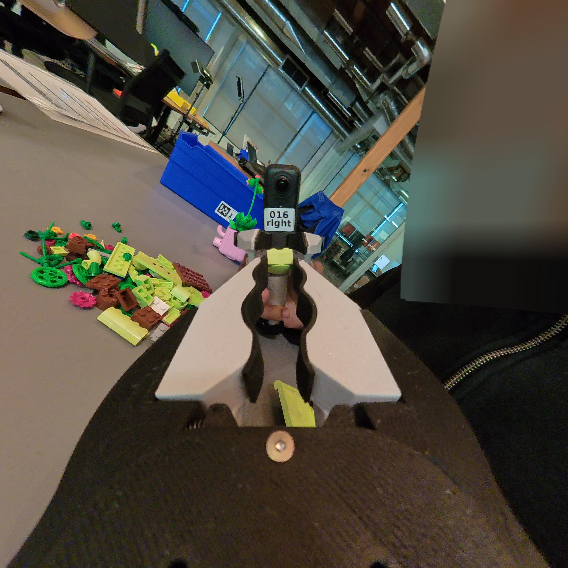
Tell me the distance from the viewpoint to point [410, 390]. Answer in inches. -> 2.6
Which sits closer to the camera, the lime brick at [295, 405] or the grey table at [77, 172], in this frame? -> lime brick
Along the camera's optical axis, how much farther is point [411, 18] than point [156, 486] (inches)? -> 88.7
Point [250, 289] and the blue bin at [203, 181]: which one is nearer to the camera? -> point [250, 289]
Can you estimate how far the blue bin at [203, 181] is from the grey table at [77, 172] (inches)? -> 8.3
